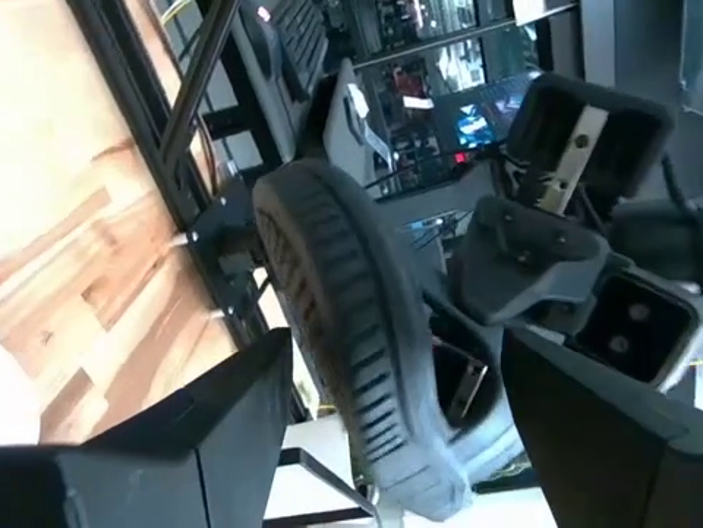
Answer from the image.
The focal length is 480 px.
1. Looking from the camera, how much further away is the spot at (661,50) than the spot at (356,261)?
roughly 256.1 centimeters
2. I'm checking: the spot at (308,480) further than 60 centimeters from the camera? Answer yes or no.
no
3. Estimate the camera's range to the spot at (199,319).
roughly 57.0 centimeters
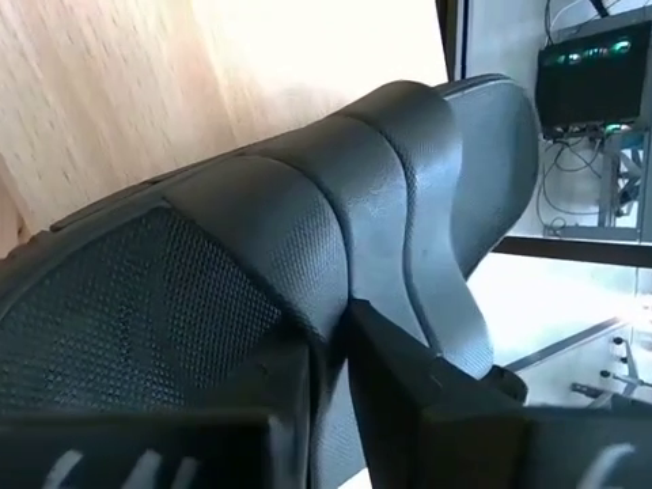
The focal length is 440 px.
4. Looking from the camera, how much further away is the spot at (537,269) than the spot at (159,363)?
roughly 265.6 centimeters
5. I'm checking: the spot at (237,304) further than 20 centimeters from the camera? Answer yes or no.
no
6. Estimate the camera's range to the spot at (178,379).
roughly 9.4 centimeters
